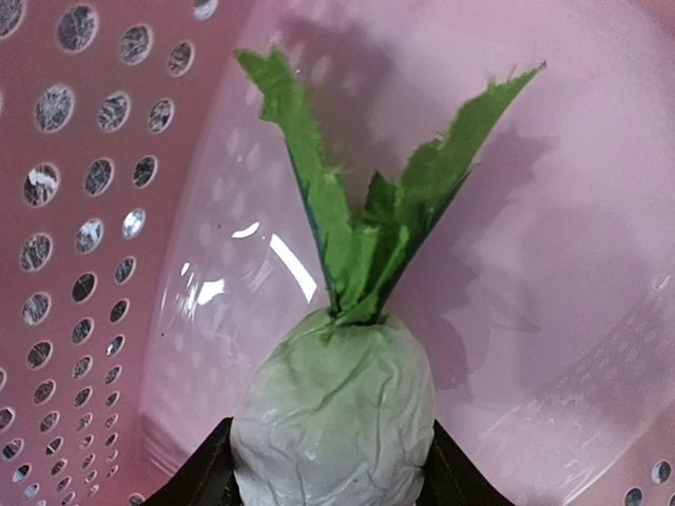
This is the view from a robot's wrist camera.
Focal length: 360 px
Input: Along the viewing direction, how far away is pixel (x=404, y=39)?
Output: Around 79 mm.
Input: I'd like to know the distance between pixel (x=425, y=229) and pixel (x=578, y=134).
Output: approx 51 mm
Input: How much distance separates the camera from pixel (x=578, y=134)?
Output: The depth is 74 mm.
Input: Can you measure pixel (x=97, y=356) to pixel (x=519, y=304)?
Output: They're about 127 mm apart.
Input: Distance from camera to pixel (x=519, y=304): does it exceed 140 mm?
Output: no
Input: depth from camera for pixel (x=425, y=229)
Output: Roughly 73 mm from the viewpoint.
